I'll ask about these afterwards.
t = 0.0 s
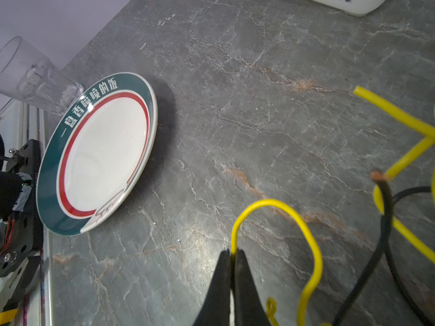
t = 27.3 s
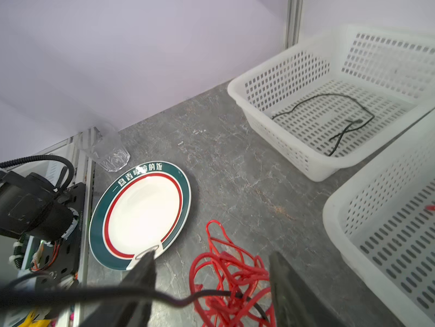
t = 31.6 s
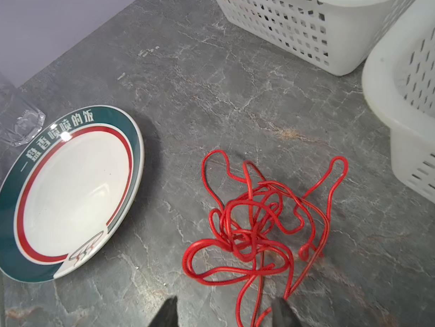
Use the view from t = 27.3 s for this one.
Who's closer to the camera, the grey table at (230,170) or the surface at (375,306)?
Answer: the surface at (375,306)
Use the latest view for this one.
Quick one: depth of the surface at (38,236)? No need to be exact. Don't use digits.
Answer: eleven inches
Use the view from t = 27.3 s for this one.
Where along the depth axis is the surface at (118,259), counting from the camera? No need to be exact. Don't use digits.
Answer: twelve inches
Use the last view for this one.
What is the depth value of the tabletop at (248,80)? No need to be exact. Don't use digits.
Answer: twelve inches
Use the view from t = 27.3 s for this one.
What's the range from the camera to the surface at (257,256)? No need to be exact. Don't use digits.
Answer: eleven inches
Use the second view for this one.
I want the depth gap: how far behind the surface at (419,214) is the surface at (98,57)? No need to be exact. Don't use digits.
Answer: seven inches
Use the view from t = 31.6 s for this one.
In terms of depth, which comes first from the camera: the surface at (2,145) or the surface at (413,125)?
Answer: the surface at (413,125)
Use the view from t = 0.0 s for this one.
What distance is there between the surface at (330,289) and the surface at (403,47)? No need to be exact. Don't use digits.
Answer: seven inches
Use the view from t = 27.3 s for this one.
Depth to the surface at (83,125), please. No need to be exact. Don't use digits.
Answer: twenty-two inches
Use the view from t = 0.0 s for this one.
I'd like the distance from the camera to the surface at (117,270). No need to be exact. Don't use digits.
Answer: eight inches
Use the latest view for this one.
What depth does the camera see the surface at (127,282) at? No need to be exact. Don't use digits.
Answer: nine inches
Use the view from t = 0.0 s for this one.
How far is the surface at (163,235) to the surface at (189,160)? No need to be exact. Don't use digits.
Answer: three inches
